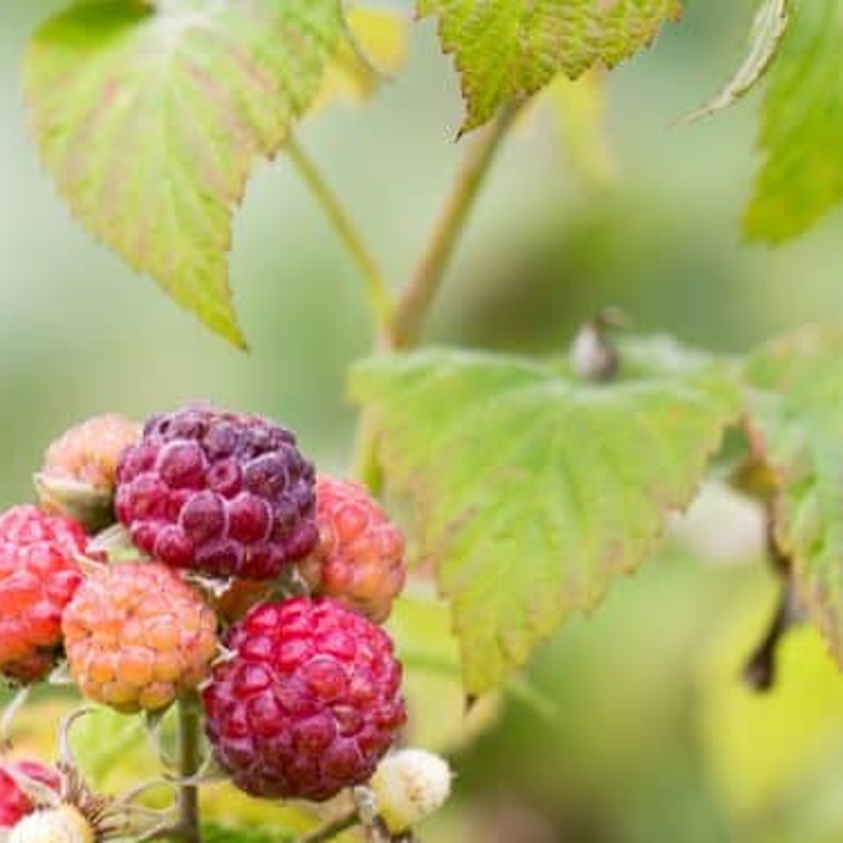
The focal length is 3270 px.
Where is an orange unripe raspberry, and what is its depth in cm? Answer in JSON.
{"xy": [137, 635], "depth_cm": 22.1}
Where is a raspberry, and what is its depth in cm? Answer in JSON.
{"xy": [218, 494], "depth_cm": 22.2}
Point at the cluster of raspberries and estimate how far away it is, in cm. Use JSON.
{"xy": [200, 595], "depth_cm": 22.8}
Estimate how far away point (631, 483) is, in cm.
25.1
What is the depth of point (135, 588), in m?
0.22
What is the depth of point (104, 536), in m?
0.23
